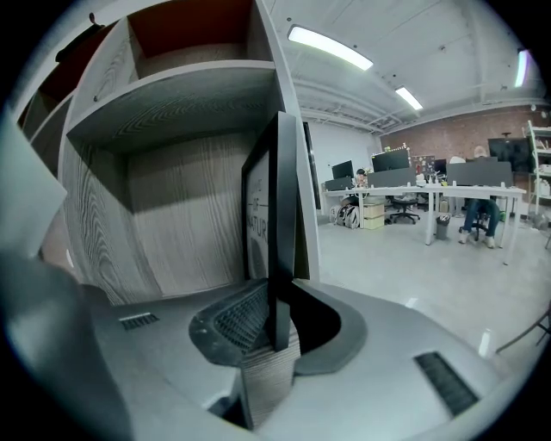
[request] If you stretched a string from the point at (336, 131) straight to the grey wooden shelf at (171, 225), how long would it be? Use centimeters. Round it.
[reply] roughly 481 centimetres
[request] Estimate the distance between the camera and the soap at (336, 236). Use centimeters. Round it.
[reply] No soap in view, so I can't say.
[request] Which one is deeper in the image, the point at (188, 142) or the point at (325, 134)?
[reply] the point at (325, 134)
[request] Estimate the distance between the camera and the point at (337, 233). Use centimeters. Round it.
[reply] roughly 260 centimetres
